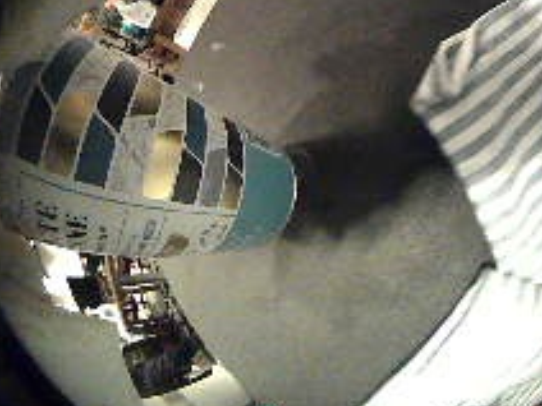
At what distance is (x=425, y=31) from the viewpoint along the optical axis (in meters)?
0.061

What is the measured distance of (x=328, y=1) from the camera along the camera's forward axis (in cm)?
10.5

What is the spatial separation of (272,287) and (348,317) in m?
0.064

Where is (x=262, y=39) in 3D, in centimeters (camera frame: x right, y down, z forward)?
(-1.8, -17.4, 16.2)

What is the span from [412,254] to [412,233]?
1.2 centimetres

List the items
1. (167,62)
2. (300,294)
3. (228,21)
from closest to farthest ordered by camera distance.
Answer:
(300,294), (228,21), (167,62)

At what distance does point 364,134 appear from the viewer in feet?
0.331

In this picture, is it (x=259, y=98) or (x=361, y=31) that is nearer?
(x=361, y=31)

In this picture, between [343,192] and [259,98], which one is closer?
[343,192]

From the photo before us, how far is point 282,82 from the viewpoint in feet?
0.470

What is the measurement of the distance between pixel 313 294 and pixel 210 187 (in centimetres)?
10.5

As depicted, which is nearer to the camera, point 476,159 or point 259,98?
point 476,159

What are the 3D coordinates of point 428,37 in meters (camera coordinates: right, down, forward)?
(0.095, -0.097, 0.061)

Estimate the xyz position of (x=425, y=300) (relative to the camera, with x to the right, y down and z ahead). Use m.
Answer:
(0.080, 0.061, 0.083)

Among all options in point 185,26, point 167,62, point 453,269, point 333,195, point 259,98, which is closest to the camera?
point 453,269

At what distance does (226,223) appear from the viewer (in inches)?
3.39

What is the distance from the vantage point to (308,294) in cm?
13.6

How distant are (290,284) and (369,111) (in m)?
0.135

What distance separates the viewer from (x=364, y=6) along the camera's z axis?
0.278ft

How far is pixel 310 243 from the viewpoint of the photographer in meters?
0.132

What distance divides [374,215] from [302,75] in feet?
0.390

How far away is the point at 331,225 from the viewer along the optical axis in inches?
4.76

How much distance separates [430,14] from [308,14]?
115 mm
